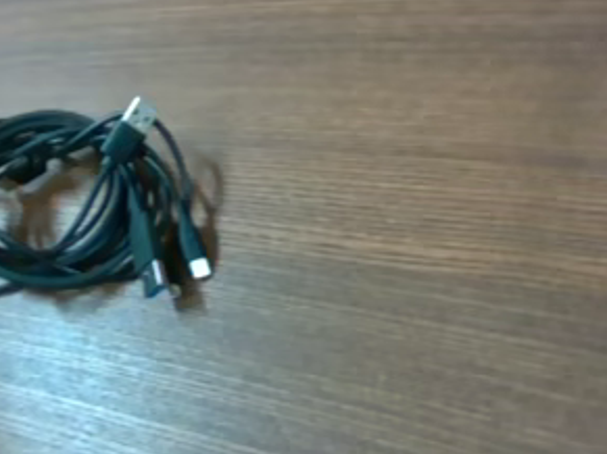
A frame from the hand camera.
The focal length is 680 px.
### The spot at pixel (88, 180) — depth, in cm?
Approximately 33.7 centimeters

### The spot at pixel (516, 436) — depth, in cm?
Approximately 23.9 centimeters

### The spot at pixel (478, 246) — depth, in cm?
Approximately 27.5 centimeters

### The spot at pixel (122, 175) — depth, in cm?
Approximately 30.5 centimeters

